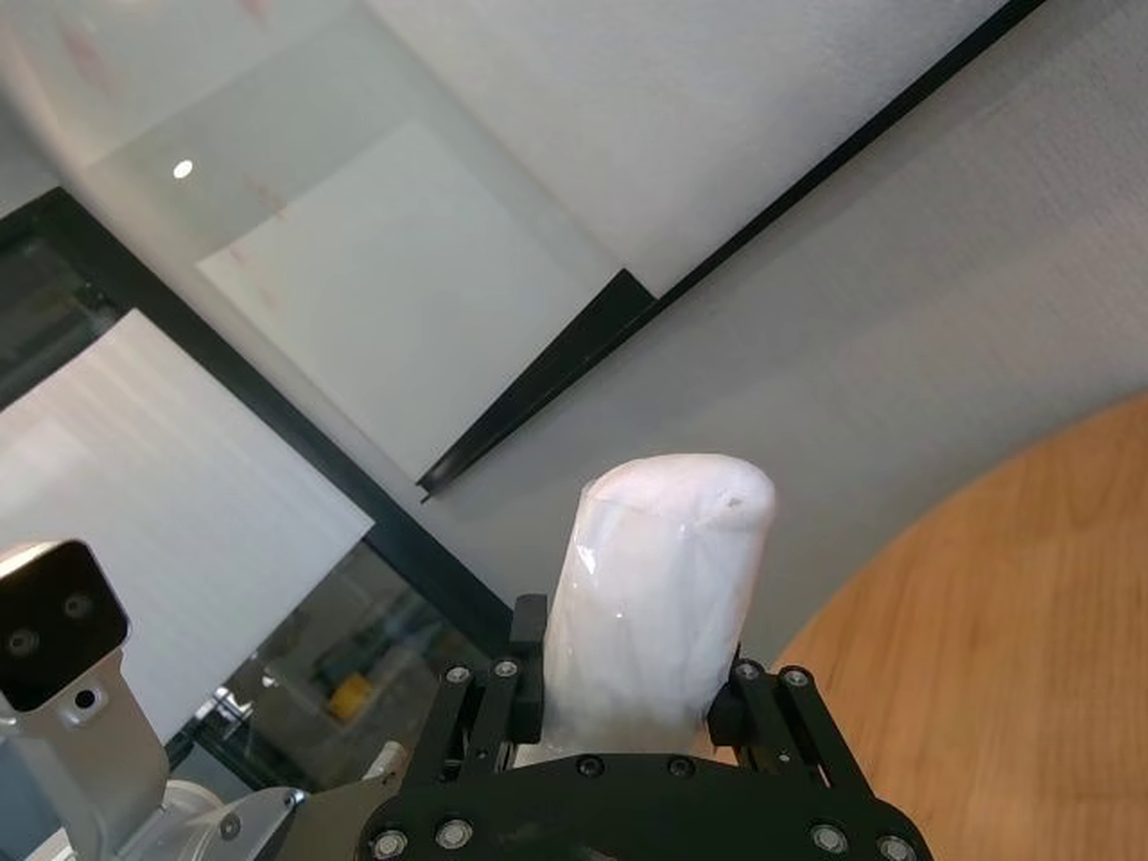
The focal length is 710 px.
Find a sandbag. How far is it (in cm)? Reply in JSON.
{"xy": [655, 574], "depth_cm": 12.9}
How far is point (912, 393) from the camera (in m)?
0.594
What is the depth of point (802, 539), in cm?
87.5
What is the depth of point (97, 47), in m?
1.172
